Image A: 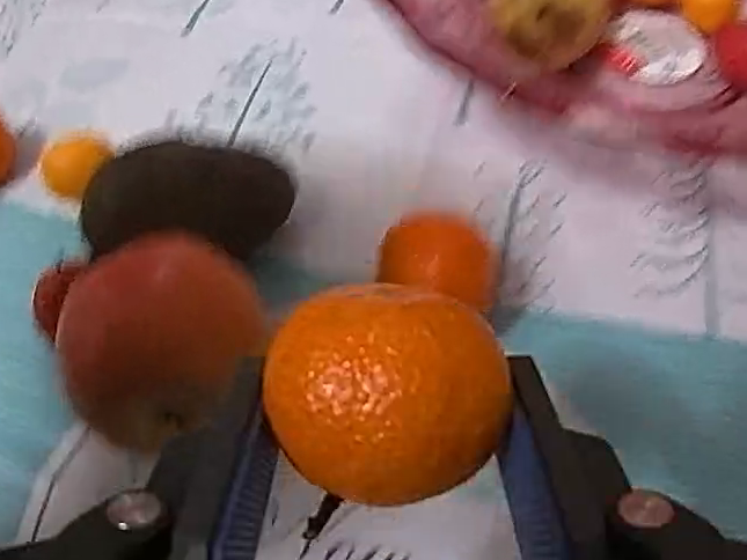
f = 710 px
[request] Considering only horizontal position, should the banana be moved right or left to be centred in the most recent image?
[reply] left
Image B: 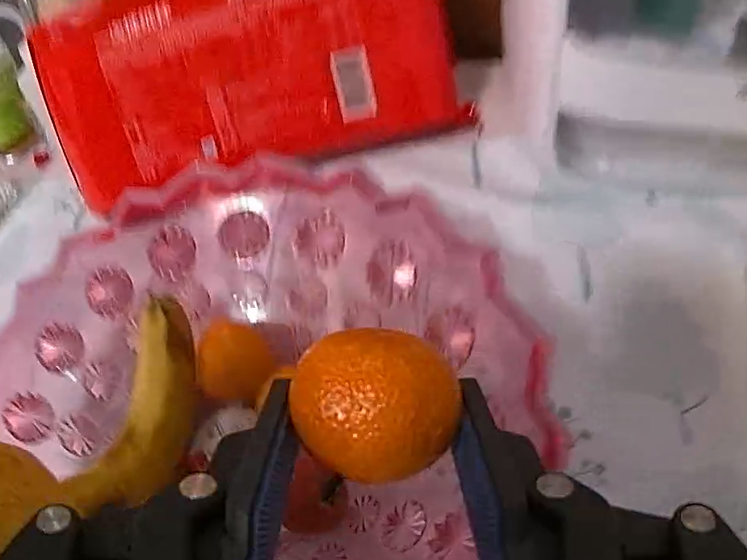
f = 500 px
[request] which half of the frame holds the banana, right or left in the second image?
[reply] left
